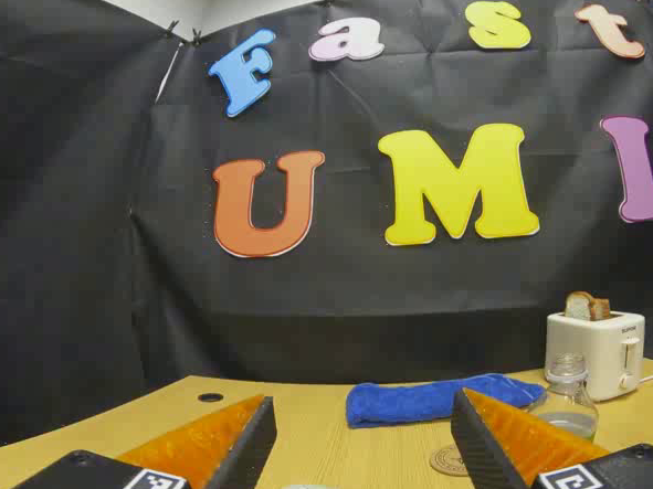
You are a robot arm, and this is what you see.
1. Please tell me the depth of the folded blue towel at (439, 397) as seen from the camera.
21.3 in
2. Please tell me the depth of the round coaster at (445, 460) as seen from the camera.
13.7 in
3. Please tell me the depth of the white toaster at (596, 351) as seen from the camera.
16.1 in
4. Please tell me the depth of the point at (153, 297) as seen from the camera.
36.6 in
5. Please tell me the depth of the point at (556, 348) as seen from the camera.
21.2 in
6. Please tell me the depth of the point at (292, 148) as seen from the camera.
35.9 in
